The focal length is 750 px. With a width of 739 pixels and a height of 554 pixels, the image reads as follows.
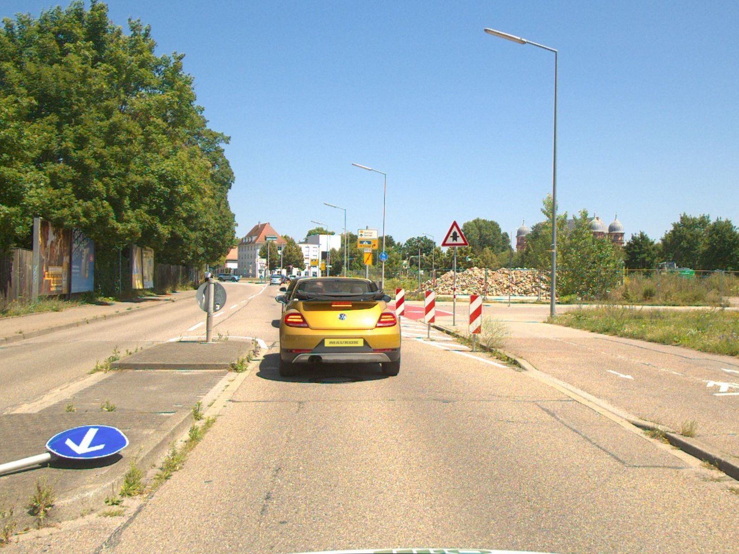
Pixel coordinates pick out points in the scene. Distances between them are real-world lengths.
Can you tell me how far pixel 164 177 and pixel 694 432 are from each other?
101ft

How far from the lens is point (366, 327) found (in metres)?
10.1

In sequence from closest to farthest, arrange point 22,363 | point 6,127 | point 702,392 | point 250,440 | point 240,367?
point 250,440 → point 702,392 → point 240,367 → point 22,363 → point 6,127

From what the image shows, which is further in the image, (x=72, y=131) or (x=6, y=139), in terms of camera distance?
(x=72, y=131)

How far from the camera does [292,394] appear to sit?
944 centimetres

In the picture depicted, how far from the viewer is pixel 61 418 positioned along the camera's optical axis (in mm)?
7404

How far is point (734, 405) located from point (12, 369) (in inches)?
414

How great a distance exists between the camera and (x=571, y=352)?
549 inches

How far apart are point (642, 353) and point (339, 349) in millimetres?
6439

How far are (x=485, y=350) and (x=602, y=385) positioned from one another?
502 centimetres

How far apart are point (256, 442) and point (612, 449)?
3.19 m

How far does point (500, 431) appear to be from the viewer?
7.31 m

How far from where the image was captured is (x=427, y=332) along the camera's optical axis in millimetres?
20122

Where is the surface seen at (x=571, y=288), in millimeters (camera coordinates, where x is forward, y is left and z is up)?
(45660, -12477, -677)

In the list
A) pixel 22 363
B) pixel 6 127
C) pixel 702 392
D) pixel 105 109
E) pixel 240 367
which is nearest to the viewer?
pixel 702 392

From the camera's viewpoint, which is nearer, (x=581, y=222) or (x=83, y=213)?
(x=83, y=213)

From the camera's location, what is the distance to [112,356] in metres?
13.8

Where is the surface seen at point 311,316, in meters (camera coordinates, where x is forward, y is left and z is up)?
(10.20, 0.79, -0.51)

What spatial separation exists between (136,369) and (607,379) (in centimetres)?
708

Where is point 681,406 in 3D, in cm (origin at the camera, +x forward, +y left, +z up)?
(843, -356, -141)

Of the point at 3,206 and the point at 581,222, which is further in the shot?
the point at 581,222

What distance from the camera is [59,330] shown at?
19882mm

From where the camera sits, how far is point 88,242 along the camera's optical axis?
106 ft
